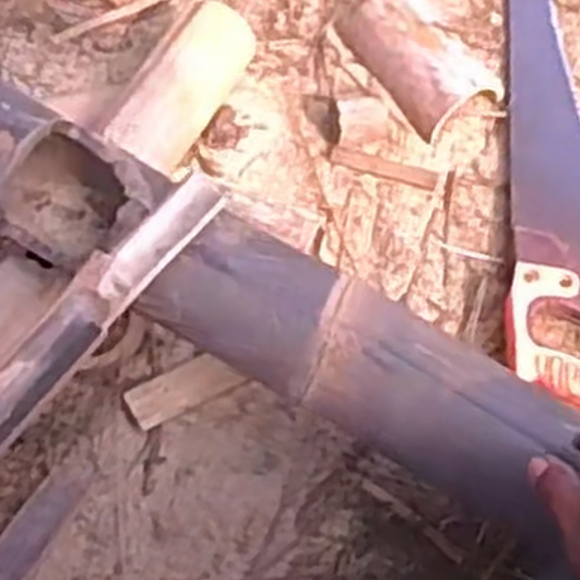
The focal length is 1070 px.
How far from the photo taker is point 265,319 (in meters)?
0.73

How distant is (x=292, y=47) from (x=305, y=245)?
8.41 inches

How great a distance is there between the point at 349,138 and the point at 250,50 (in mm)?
124

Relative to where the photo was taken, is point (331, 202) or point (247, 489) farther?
point (331, 202)

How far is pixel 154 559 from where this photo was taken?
79.6cm

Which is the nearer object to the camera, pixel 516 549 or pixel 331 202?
pixel 516 549

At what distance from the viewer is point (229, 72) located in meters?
0.94

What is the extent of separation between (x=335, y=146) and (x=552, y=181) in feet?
0.61

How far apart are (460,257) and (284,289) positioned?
22.2cm

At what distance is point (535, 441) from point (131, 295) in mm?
285

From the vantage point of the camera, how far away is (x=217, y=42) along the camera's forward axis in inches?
36.78

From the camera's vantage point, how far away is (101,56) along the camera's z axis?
39.49 inches

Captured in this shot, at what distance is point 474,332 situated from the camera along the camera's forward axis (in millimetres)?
860

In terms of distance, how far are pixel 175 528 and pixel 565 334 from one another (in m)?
0.35

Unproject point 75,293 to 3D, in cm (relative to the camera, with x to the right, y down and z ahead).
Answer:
(-14.2, 0.3, 71.7)

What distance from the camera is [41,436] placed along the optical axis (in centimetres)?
83.0

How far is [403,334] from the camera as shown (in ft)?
2.37

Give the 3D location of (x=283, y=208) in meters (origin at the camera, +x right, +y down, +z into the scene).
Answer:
(-0.005, -0.066, 0.882)

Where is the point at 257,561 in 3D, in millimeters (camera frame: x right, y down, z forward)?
(-24, 204, 796)

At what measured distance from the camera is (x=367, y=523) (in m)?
0.80
